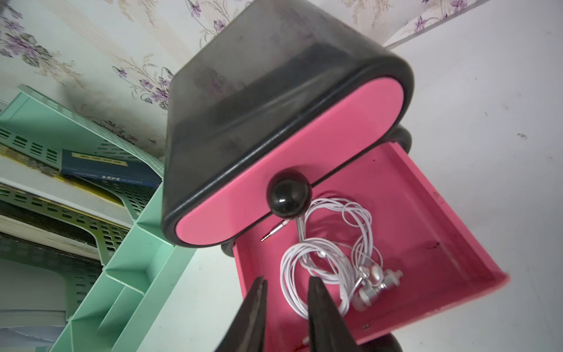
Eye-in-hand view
On which side, left or right, of the fingers is the bottom drawer @ (425, 242)?

right

How far does the bottom drawer @ (425, 242) lie from the point of view of this shot in centimeters? Leave out the unit.

15.2

